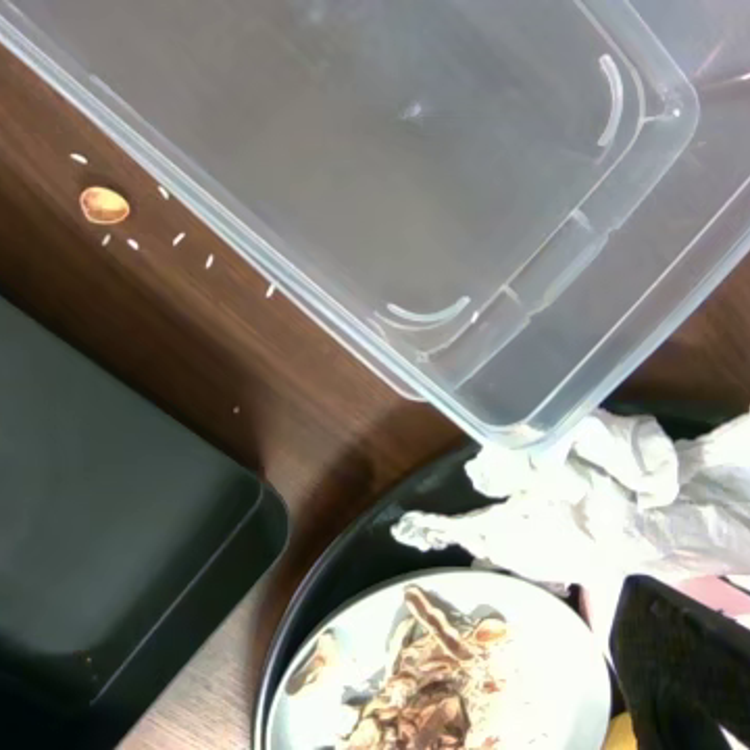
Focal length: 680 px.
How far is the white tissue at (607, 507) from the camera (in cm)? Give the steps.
True size ~ 8.0 cm
Opposite edges: (607, 413), (607, 580)
Size in pixels = 580 - 413 = 167 px
Depth = focal length * true size / size in pixels = 680 * 8.0 / 167 = 32.6 cm
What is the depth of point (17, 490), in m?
0.324
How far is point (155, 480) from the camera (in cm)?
33.0
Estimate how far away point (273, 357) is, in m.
0.322
